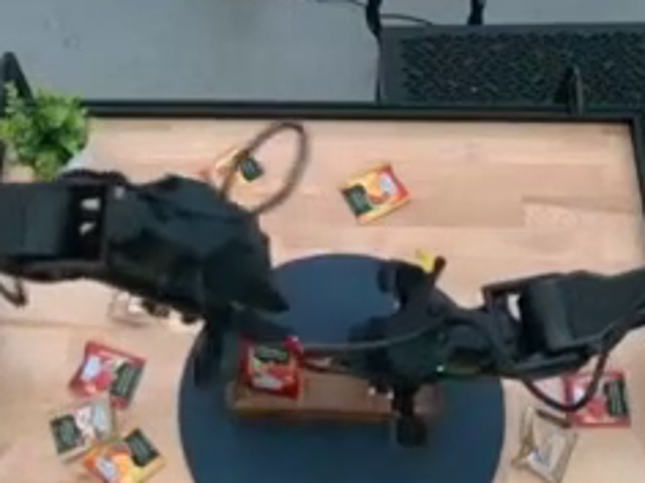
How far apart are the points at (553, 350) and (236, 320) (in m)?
0.264
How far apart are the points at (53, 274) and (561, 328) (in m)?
0.404
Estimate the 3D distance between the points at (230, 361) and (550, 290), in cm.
26.7
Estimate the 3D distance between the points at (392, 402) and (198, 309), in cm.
20.1
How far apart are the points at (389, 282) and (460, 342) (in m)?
0.157
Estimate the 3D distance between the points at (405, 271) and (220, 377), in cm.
22.0
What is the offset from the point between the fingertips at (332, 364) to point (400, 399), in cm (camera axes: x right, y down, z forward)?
6.1, 2.2, -7.2
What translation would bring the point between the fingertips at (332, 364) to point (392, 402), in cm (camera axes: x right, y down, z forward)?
5.3, 2.4, -7.9
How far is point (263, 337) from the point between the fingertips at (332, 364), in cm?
11.6
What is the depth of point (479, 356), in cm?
70.0
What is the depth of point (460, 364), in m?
0.693
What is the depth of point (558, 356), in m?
0.697
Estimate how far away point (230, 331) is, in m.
0.726
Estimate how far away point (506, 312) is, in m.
0.715
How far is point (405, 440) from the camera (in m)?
0.786
